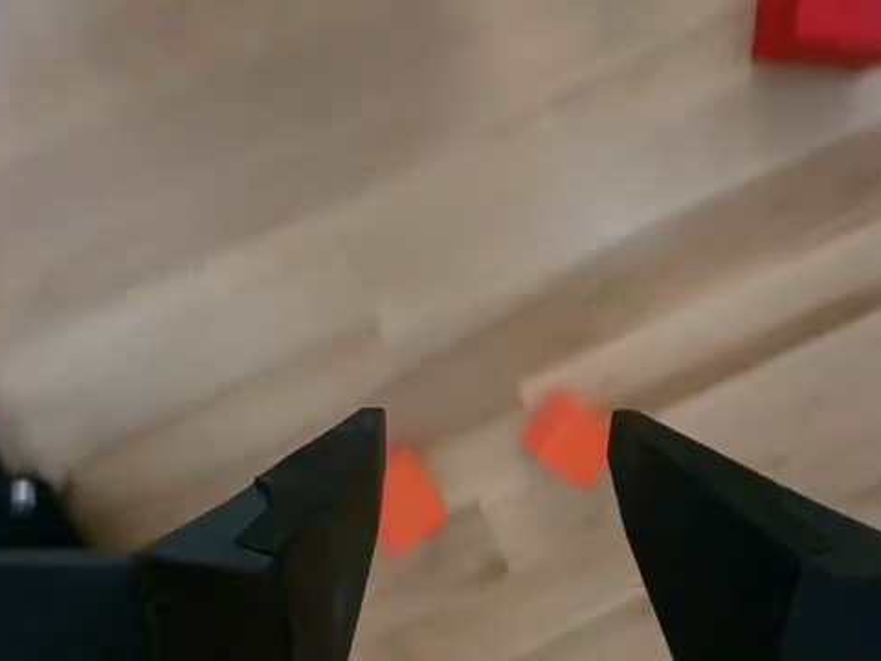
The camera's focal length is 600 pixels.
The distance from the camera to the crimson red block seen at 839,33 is 0.24 m.
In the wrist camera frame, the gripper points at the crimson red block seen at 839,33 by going up.
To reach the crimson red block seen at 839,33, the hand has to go right.
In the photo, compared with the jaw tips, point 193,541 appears lower.
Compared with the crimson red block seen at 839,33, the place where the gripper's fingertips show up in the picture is lower.
